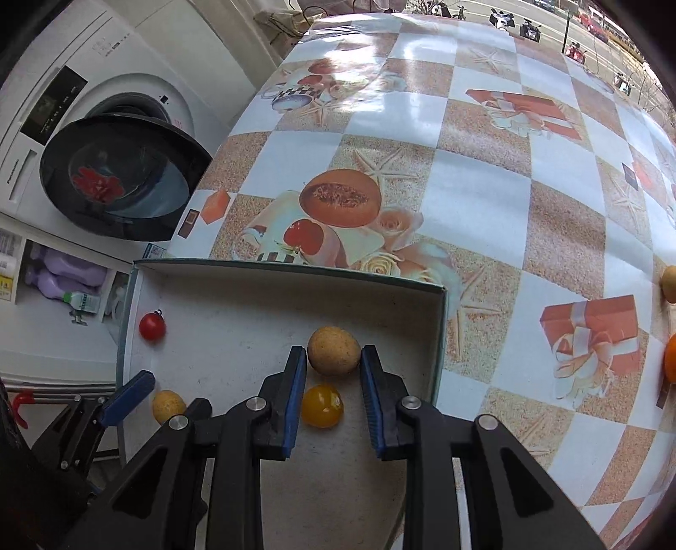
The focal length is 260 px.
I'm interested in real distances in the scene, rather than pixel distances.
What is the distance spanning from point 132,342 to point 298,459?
0.154 meters

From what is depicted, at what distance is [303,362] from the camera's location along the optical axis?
108mm

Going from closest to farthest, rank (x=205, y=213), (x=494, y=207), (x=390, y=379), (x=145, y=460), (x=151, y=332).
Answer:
(x=145, y=460)
(x=390, y=379)
(x=494, y=207)
(x=151, y=332)
(x=205, y=213)

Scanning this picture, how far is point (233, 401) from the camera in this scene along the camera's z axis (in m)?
0.143

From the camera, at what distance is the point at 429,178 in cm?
13.9

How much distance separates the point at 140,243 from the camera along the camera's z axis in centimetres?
65.8

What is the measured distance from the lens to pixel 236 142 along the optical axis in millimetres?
199

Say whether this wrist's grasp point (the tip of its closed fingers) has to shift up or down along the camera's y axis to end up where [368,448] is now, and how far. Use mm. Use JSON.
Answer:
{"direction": "down", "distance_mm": 47}

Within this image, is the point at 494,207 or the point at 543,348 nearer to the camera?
the point at 543,348

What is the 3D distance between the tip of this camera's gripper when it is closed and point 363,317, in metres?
0.027

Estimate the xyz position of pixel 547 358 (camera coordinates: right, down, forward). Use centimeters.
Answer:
(11.5, 3.7, 9.9)

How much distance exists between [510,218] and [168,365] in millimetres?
254

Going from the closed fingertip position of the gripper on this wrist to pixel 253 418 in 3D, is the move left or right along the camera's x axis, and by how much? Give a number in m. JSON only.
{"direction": "left", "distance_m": 0.024}

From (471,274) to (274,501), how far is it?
179 millimetres

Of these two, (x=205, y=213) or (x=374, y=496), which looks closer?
(x=374, y=496)

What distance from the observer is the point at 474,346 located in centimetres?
11.5

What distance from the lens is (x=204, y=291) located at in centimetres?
16.5

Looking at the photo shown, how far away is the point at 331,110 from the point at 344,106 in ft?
0.037

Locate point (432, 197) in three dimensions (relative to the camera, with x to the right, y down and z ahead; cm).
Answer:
(5.8, -5.3, 13.6)

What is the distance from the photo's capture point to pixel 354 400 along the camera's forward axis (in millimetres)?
125

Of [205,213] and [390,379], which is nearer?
[390,379]

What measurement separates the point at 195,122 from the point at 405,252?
892 millimetres

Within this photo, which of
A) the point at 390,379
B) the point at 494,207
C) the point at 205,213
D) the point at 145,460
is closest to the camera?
the point at 145,460

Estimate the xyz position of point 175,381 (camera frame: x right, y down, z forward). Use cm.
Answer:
(-11.7, 6.9, 16.1)

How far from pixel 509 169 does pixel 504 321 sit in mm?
96

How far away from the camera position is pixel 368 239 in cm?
14.3

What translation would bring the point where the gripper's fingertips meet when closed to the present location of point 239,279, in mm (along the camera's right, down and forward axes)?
(-55, -43, 16)
